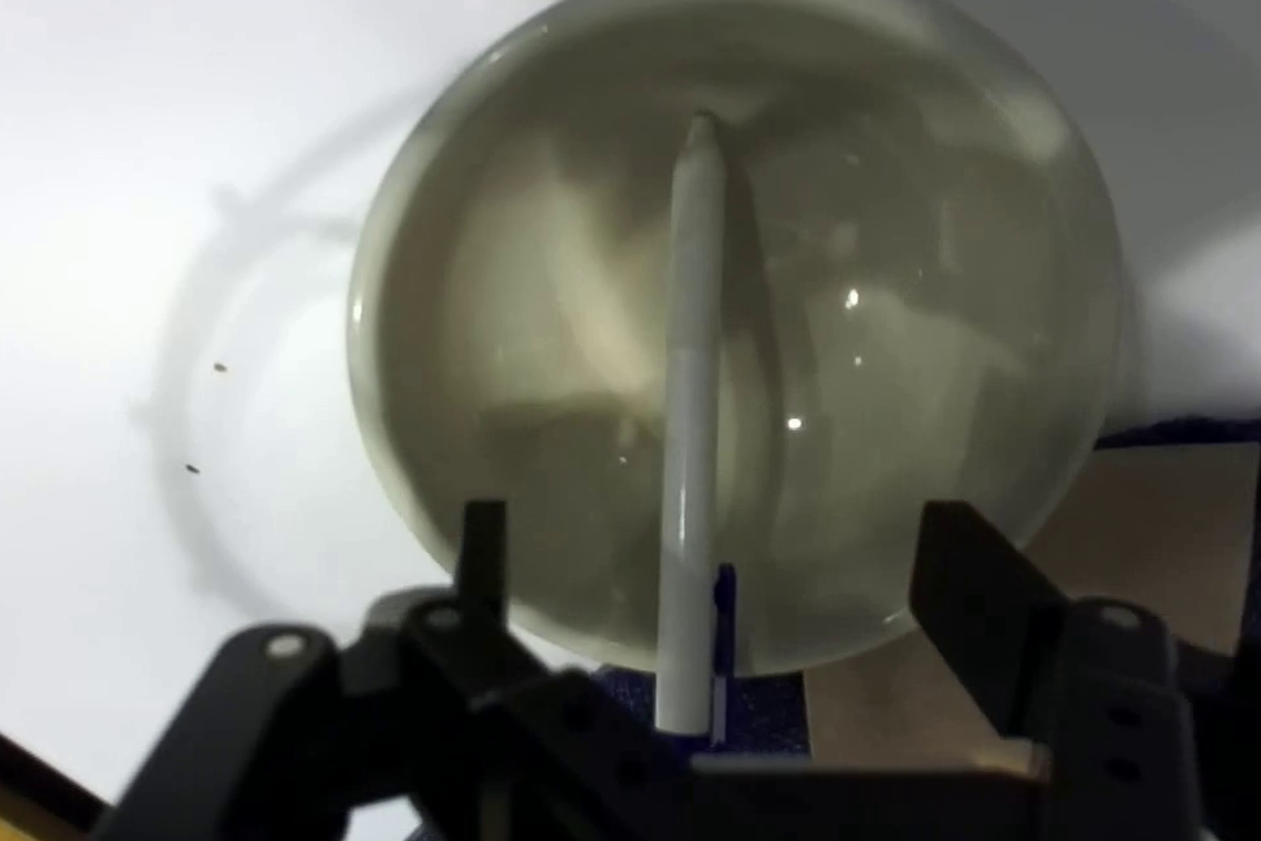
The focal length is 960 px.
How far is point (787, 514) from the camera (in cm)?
21.0
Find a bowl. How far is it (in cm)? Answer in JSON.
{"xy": [922, 260], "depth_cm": 18.2}
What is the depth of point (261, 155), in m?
0.211
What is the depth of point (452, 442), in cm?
17.1
